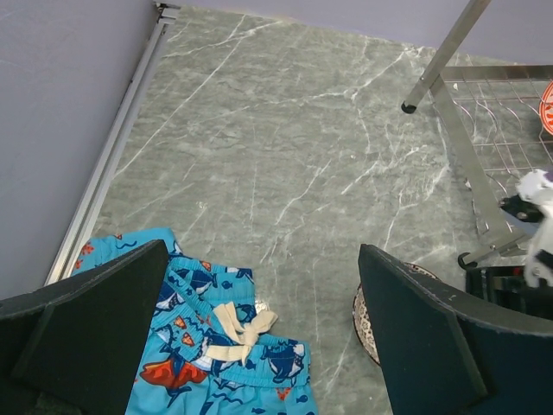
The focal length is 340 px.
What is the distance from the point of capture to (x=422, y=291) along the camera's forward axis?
0.294 ft

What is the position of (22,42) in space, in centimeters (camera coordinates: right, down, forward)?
(-24.8, -16.3, 32.7)

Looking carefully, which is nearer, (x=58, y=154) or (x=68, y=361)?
(x=68, y=361)

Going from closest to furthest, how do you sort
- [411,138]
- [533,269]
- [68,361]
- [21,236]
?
[68,361]
[533,269]
[21,236]
[411,138]

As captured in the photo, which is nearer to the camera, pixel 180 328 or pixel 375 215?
pixel 180 328

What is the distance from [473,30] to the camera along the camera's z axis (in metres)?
0.588

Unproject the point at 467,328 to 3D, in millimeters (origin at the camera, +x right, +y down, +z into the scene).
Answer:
(37, 23, 65)

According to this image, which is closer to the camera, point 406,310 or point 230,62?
point 406,310

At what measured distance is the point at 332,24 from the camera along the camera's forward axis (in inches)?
24.13

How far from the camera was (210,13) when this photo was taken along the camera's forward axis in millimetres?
602

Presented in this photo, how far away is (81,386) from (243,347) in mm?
290

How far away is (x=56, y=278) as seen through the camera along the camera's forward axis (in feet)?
1.323

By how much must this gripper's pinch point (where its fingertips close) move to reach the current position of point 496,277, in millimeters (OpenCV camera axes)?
(165, 31, 91)

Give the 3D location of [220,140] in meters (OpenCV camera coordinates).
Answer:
(-0.079, -0.100, 0.489)

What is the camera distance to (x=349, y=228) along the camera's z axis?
0.450 m

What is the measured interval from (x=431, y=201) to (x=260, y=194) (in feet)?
0.798

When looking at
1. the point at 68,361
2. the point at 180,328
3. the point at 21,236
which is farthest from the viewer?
the point at 21,236

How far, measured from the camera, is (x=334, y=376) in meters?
0.372

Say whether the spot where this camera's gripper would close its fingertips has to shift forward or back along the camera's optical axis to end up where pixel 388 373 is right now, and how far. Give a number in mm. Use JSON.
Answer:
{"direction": "back", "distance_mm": 39}

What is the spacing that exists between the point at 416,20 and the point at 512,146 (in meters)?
0.270

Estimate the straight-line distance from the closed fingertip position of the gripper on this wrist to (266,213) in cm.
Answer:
29.8

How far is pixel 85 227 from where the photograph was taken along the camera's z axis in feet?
1.410

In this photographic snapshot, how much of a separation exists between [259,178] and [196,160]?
9.2cm

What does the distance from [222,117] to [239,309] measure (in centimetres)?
28.4

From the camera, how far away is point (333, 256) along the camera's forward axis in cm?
43.1

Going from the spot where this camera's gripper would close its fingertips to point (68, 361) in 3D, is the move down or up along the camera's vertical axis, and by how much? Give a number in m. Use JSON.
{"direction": "down", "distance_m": 0.019}

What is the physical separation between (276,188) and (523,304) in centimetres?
30.5
